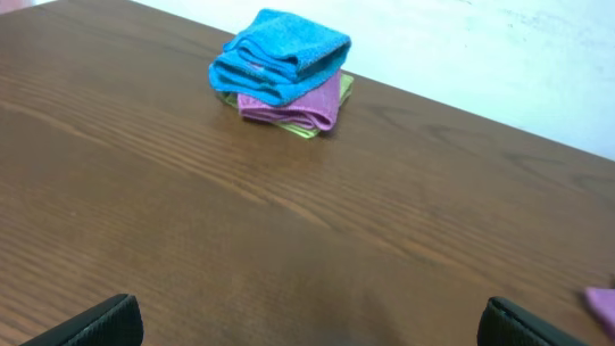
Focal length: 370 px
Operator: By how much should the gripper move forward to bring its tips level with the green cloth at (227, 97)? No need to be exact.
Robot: Approx. 360 mm.
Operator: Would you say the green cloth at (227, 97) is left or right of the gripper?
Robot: Left.
